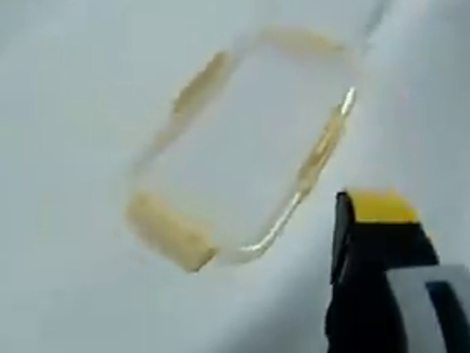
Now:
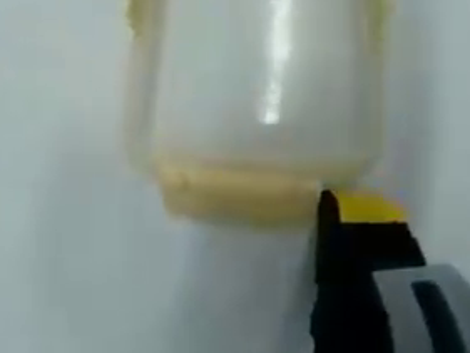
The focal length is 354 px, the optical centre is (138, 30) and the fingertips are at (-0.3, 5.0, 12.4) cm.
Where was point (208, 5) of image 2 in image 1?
[220, 126]
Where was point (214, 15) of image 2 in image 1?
[220, 133]
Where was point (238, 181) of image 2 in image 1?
[172, 216]
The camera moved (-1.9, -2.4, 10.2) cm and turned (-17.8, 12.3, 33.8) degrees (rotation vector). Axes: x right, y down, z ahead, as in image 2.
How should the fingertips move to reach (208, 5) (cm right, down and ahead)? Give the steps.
In image 1: (220, 126)
Lens distortion: too large to triangulate
Depth ≈ 16.0 cm
Right of the camera = (x − centre x) × depth ÷ focal length = (208 − 138) × 16.0 ÷ 354 = 3.2 cm
Down from the camera = (y − centre y) × depth ÷ focal length = (5 − 30) × 16.0 ÷ 354 = -1.1 cm
From the fingertips = (right, down, depth) − fingertips = (3.2, -1.1, 16.0) − (-0.3, 5.0, 12.4) = (3.5, -6.1, 3.6) cm
If I closed now, would that point be between the fingertips? no
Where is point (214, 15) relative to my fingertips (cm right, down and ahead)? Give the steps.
In image 1: (220, 133)
Lens distortion: too large to triangulate
Depth ≈ 15.7 cm
Right of the camera = (x − centre x) × depth ÷ focal length = (214 − 138) × 15.7 ÷ 354 = 3.4 cm
Down from the camera = (y − centre y) × depth ÷ focal length = (15 − 30) × 15.7 ÷ 354 = -0.7 cm
From the fingertips = (right, down, depth) − fingertips = (3.4, -0.7, 15.7) − (-0.3, 5.0, 12.4) = (3.7, -5.7, 3.3) cm
If I closed now, would that point be between the fingertips? no
